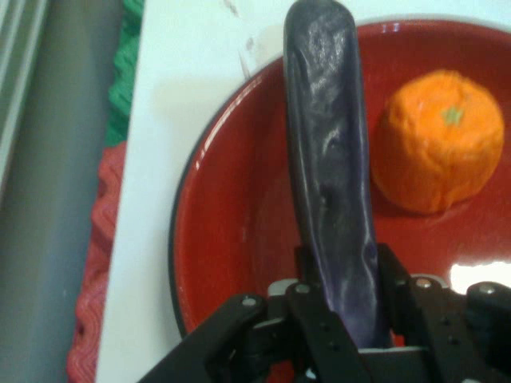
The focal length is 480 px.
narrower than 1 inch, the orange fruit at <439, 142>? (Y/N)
N
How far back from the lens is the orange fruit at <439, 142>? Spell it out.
Nine inches
